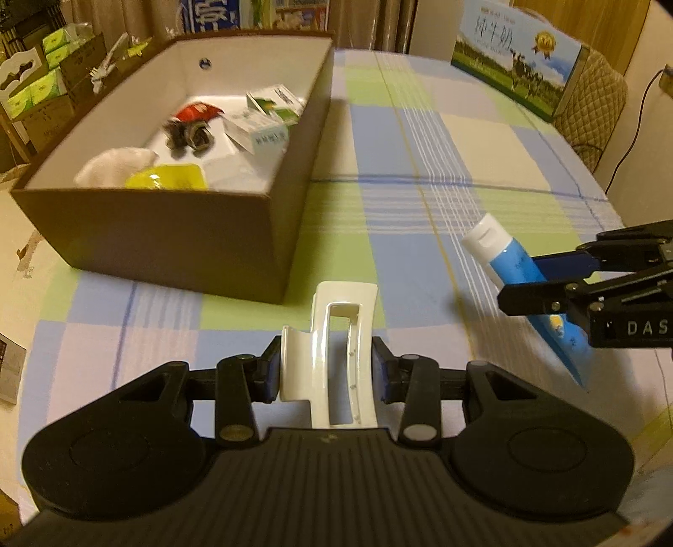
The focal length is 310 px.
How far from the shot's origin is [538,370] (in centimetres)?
21.6

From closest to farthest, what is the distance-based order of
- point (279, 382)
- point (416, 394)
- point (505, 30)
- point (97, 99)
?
point (416, 394)
point (279, 382)
point (97, 99)
point (505, 30)

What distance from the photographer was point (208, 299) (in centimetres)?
23.9

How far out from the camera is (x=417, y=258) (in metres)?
0.277

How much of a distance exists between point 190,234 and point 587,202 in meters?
0.520

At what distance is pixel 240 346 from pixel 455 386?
170 millimetres

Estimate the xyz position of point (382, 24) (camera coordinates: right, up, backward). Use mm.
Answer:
(242, 1103, -1099)

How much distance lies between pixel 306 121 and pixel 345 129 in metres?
0.180

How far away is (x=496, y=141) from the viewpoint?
1.336 feet

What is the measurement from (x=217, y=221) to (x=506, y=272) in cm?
16.1

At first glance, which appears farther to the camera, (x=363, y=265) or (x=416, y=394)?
(x=363, y=265)

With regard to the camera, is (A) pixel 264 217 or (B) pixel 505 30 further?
(B) pixel 505 30

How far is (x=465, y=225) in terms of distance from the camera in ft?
0.998

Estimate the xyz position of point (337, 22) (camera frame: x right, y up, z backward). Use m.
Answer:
(0.039, 1.177, -1.174)

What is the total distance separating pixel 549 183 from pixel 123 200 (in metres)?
0.498

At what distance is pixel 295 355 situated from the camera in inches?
5.07

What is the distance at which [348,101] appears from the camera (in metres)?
0.427

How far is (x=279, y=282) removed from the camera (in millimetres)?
215

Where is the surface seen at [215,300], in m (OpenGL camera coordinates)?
(-0.091, -0.027, -0.239)

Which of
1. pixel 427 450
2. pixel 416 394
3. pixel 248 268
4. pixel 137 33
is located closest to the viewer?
pixel 427 450

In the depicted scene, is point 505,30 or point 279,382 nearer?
point 279,382

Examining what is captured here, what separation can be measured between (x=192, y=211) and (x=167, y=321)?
11.4 centimetres

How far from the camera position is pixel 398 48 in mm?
1212
